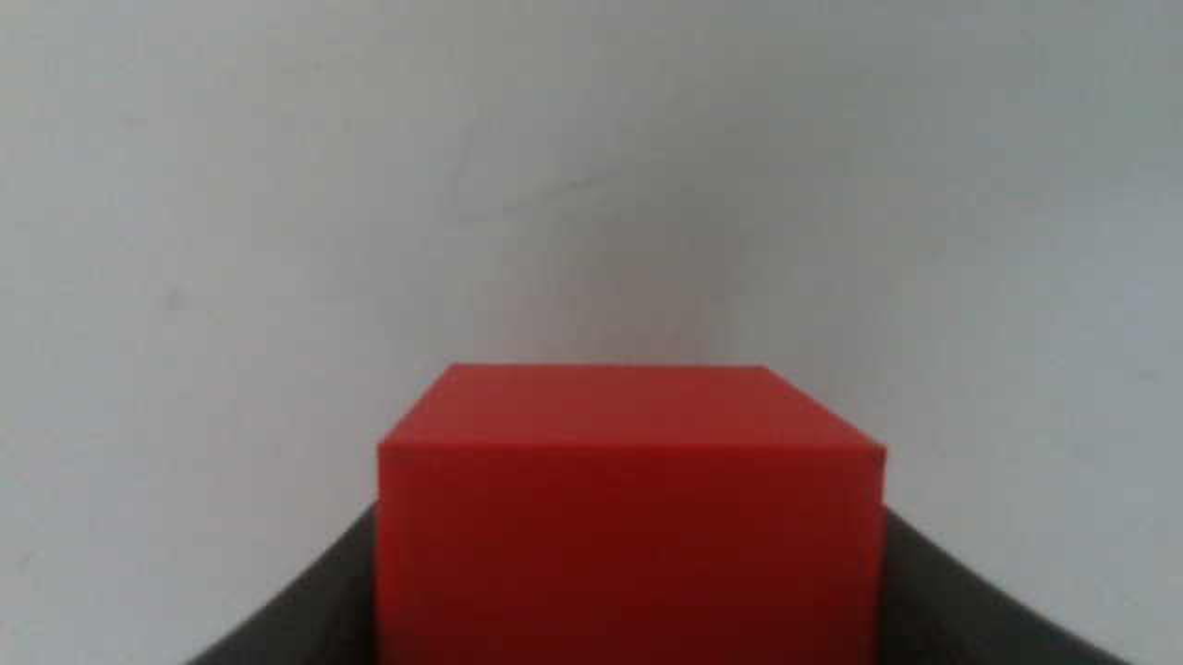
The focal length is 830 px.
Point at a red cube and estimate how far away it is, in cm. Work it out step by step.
Location: (627, 508)
Edges: (378, 515), (882, 515)
Span in pixels = 882 - 378 = 504 px
True span: about 5.4 cm
Depth = focal length * true span / span in pixels = 830 * 5.4 / 504 = 8.9 cm
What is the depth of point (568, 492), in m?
0.086
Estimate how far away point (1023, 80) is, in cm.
16.4
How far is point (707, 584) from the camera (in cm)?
8.8
